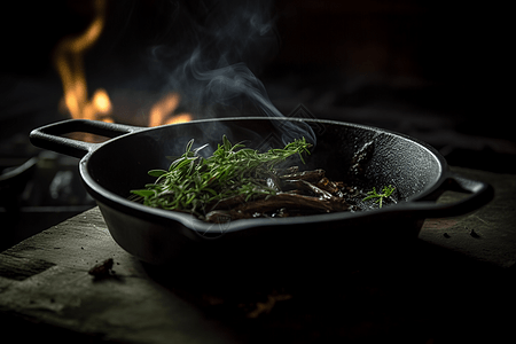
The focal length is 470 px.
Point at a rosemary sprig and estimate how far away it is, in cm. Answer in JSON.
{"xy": [213, 177], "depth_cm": 36.7}
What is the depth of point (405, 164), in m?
0.416
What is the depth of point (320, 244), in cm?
28.4
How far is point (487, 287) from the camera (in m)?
0.341
